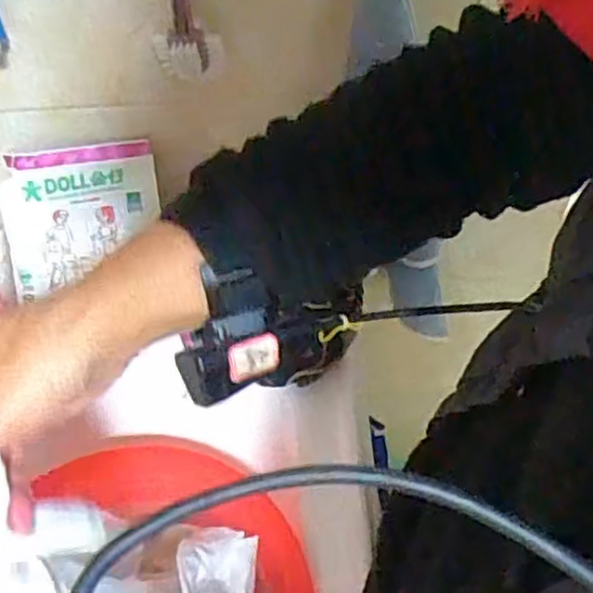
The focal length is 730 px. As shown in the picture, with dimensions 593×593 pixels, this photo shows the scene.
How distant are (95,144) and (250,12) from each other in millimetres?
211

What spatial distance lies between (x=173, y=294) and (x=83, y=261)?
437mm

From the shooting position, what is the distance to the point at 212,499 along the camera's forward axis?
0.586 feet

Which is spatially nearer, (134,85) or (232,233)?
(232,233)

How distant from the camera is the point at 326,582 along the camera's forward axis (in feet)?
2.401

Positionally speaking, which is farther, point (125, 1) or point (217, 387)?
point (125, 1)

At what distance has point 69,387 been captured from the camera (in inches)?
12.24

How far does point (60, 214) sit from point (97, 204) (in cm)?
3.8

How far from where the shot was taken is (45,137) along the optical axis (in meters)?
0.753

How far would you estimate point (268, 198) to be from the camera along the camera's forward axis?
381mm

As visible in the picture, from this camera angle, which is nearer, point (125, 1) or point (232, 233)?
point (232, 233)

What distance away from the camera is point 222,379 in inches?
14.61

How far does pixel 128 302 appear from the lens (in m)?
0.324

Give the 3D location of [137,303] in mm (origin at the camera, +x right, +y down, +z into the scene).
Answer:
(-70, 3, 326)

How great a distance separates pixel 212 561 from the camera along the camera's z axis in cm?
62.3

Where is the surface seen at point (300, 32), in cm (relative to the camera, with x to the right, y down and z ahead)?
(0.4, -24.9, 69.6)

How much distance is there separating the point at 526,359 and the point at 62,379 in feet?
0.614

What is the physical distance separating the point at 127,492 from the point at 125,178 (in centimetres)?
31.4

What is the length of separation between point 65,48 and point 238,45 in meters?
0.157

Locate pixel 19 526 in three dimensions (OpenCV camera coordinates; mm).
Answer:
(-122, 102, 330)

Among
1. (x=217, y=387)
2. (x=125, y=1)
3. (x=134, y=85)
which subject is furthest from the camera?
(x=134, y=85)

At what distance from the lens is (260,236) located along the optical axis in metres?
0.390

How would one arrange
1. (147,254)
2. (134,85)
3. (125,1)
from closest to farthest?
(147,254), (125,1), (134,85)
